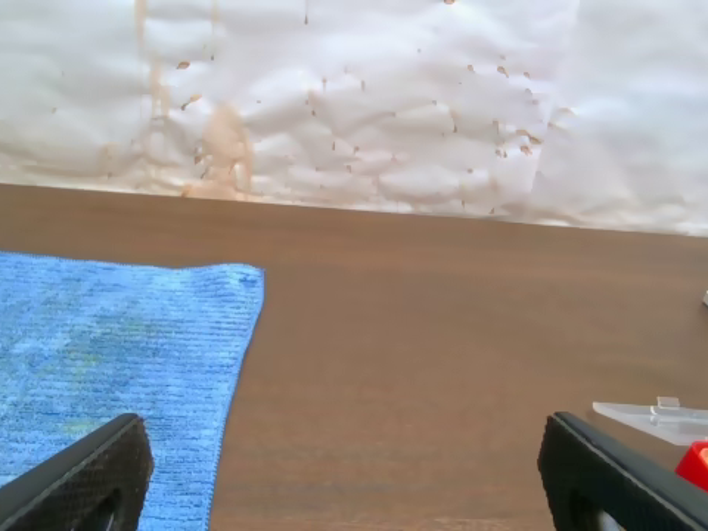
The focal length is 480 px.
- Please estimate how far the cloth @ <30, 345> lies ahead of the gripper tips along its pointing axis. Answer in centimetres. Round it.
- Approximately 20 centimetres
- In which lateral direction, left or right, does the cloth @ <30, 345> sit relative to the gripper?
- Left
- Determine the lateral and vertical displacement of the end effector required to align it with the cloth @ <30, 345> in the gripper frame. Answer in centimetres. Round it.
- 24 centimetres to the left, 13 centimetres down
